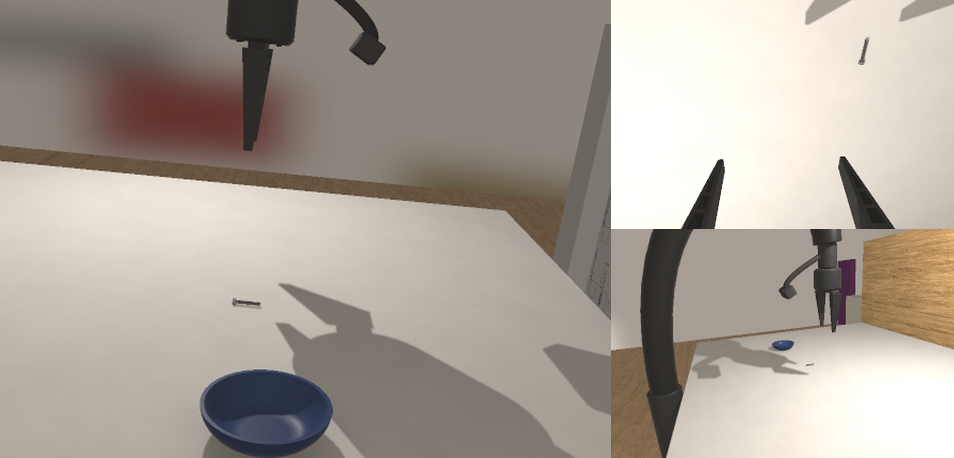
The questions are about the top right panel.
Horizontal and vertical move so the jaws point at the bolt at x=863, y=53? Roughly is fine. 10 centimeters to the right, 2 centimeters up.
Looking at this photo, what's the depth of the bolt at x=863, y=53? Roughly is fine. 27 centimeters.
